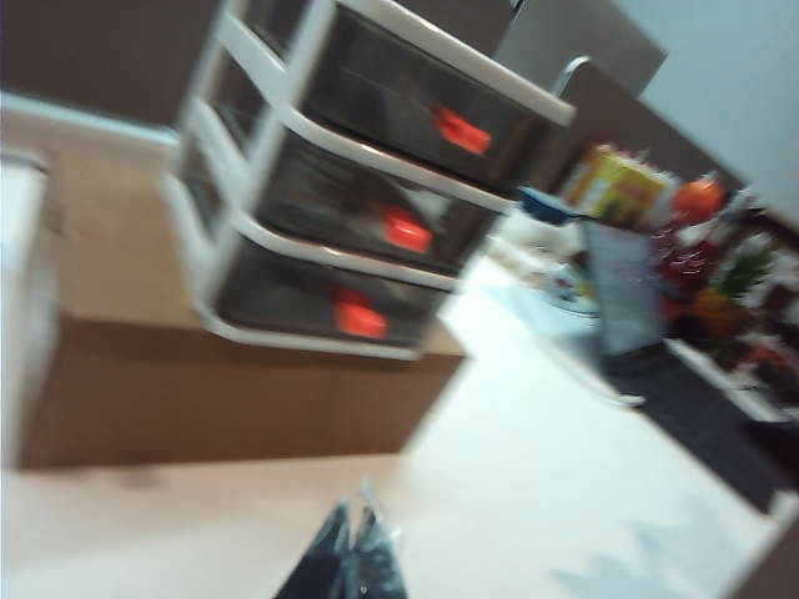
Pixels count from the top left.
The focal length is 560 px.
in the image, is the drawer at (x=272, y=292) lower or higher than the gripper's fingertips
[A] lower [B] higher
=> [B] higher
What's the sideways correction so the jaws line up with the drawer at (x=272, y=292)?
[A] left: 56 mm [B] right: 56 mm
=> [A] left: 56 mm
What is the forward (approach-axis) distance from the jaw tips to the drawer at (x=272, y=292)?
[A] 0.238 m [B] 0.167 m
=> [B] 0.167 m
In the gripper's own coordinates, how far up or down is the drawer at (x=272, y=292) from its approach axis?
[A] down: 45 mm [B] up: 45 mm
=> [A] down: 45 mm
